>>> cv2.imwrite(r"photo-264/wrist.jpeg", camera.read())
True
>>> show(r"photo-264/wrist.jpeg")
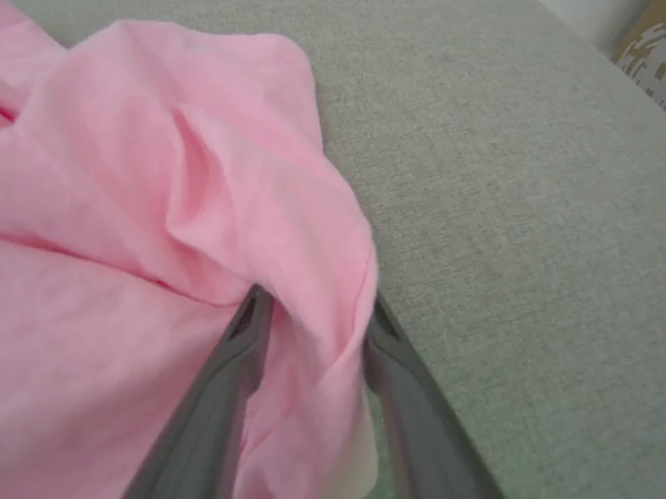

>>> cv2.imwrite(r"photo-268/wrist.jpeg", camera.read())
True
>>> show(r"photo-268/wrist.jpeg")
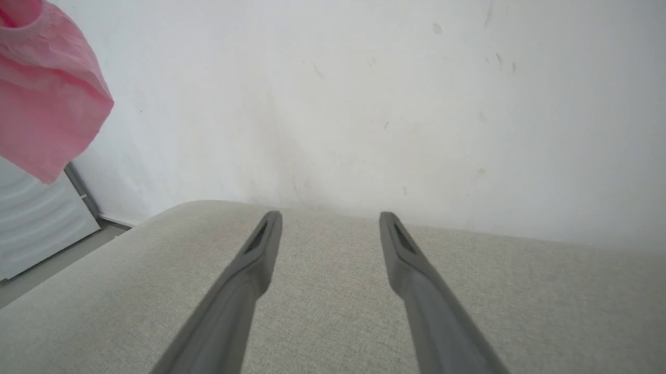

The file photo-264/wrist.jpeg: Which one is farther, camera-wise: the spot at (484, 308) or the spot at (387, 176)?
Probably the spot at (387, 176).

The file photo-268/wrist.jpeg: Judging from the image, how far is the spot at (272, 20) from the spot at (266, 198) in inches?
They're about 16.4 in apart.

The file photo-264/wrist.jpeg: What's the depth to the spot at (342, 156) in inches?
It's about 6.8 in away.

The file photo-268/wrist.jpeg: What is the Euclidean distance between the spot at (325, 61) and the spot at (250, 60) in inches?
Looks like 6.6 in.

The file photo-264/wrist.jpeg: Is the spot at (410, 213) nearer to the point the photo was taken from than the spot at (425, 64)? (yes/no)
yes

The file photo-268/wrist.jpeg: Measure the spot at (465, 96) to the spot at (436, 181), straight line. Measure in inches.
They're about 5.8 in apart.

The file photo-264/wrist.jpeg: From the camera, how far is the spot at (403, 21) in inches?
The spot at (403, 21) sits about 10.0 in away.

